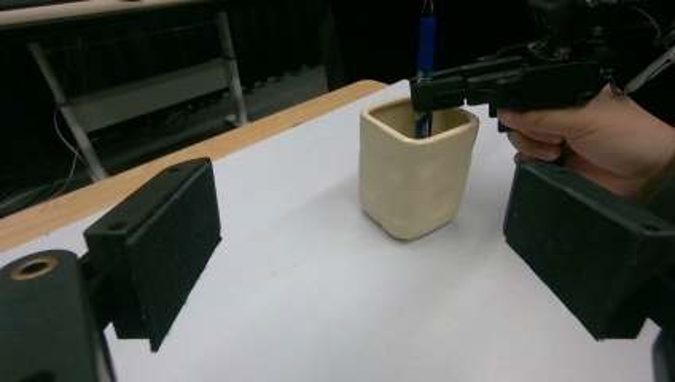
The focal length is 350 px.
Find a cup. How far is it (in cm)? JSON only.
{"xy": [413, 171], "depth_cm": 27.1}
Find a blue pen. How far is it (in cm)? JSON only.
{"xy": [427, 19], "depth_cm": 26.4}
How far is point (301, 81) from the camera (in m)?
2.550
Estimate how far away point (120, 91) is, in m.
1.528
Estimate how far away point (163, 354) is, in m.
0.245
